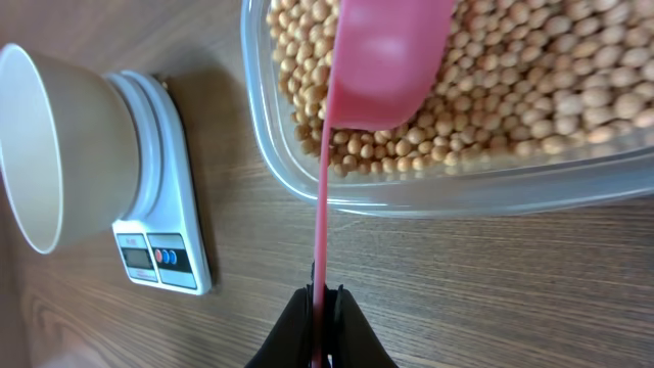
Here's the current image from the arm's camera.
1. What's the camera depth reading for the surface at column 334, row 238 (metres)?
Approximately 0.221 metres.
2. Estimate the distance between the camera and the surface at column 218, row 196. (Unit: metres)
Approximately 0.289 metres.
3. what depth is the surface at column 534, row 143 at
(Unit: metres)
Approximately 0.112 metres.
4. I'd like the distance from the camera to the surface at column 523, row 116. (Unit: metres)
Approximately 0.115 metres.
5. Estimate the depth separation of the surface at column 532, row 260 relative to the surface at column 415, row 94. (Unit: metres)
Approximately 0.038 metres.
